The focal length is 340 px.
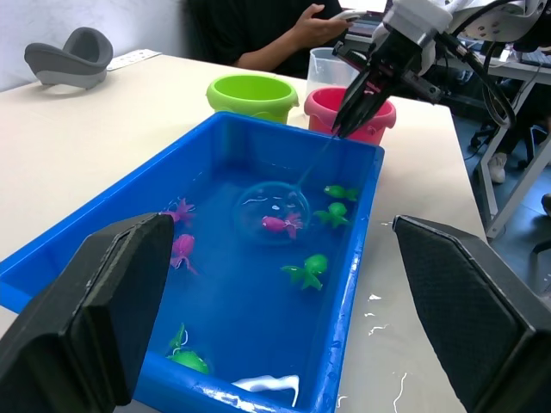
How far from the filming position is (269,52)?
0.95 metres

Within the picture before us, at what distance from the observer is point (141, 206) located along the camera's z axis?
0.29 metres

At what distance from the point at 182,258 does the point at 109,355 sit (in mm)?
231

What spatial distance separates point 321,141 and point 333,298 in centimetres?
19.2

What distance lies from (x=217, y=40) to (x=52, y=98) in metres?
0.52

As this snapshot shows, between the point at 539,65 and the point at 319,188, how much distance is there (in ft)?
3.46

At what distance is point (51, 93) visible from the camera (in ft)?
2.01

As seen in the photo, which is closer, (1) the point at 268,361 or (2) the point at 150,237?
(2) the point at 150,237

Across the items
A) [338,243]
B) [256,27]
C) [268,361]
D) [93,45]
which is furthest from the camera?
[256,27]

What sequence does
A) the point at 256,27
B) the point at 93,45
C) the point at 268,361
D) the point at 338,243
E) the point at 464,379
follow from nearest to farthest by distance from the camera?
the point at 464,379 < the point at 268,361 < the point at 338,243 < the point at 93,45 < the point at 256,27

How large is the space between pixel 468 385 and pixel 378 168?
26.4 cm

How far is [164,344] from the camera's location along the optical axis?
0.23 meters

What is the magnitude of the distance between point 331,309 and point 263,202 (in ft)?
0.57

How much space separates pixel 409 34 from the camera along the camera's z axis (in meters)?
0.29

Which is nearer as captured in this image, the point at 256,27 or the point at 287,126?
the point at 287,126

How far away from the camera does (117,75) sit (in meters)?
0.71

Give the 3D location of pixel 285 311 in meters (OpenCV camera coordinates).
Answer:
(0.009, 0.079, 0.250)

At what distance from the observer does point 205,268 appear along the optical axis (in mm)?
281

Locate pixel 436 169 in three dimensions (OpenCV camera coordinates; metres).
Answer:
(0.236, -0.052, 0.485)

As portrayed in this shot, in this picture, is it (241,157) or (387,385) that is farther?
(241,157)

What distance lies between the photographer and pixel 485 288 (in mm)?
61

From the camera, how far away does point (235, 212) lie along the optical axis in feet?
1.13

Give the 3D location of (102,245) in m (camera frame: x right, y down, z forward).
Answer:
(-0.034, 0.008, 0.068)
